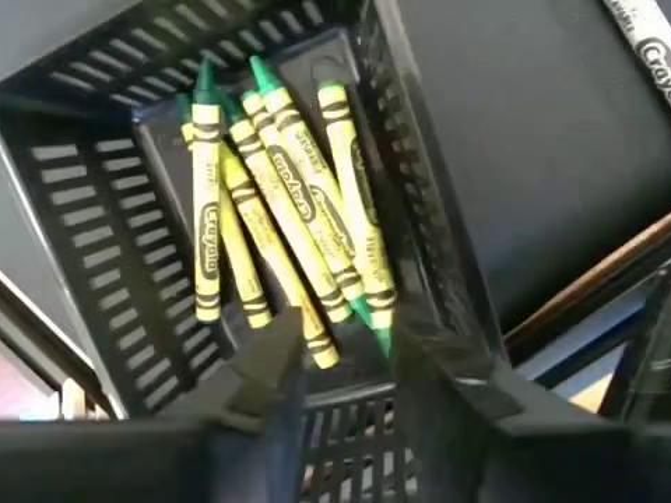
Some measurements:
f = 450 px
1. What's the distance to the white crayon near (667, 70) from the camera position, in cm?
12.8cm
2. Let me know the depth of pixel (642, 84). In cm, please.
13.6cm
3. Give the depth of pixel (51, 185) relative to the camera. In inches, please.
5.0in
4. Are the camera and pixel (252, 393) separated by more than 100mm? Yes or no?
no
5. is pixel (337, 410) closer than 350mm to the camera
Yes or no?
yes
